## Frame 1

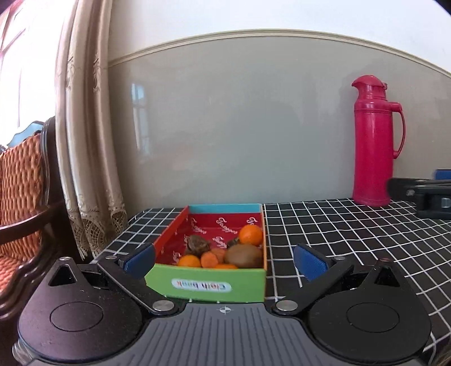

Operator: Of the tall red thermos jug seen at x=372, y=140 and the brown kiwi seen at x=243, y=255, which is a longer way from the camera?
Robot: the tall red thermos jug
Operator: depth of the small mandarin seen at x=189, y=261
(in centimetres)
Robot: 31 cm
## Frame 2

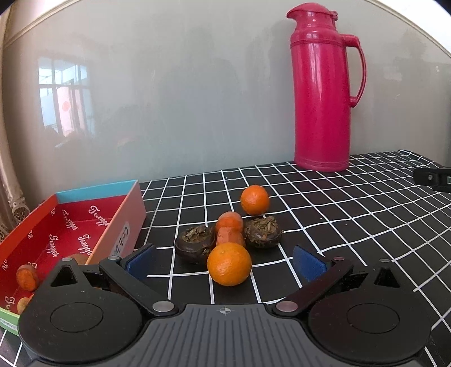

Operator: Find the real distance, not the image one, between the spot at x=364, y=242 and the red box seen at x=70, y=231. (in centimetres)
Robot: 43 cm
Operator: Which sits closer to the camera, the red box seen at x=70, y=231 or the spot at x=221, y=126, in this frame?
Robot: the red box seen at x=70, y=231
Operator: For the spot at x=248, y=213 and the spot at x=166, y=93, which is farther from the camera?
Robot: the spot at x=166, y=93
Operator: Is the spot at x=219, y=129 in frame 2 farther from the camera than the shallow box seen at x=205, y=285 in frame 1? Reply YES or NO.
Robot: YES
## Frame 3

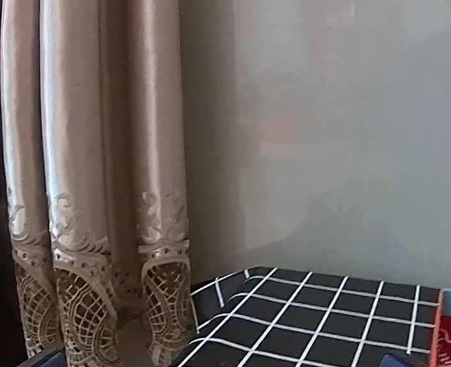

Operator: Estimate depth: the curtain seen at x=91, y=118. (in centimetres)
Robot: 49 cm
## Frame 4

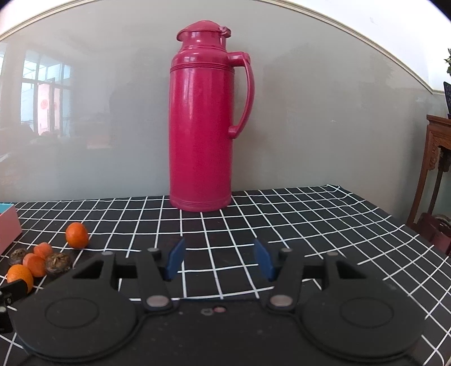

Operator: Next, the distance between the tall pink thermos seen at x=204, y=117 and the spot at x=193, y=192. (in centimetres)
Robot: 14 cm
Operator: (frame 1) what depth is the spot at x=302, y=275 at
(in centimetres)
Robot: 30 cm
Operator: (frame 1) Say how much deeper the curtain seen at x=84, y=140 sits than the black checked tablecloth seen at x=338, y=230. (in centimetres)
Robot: 12 cm
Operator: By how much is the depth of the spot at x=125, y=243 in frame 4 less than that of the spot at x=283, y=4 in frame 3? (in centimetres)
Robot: 24 cm
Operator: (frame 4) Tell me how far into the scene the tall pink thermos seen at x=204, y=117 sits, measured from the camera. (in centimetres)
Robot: 37 cm
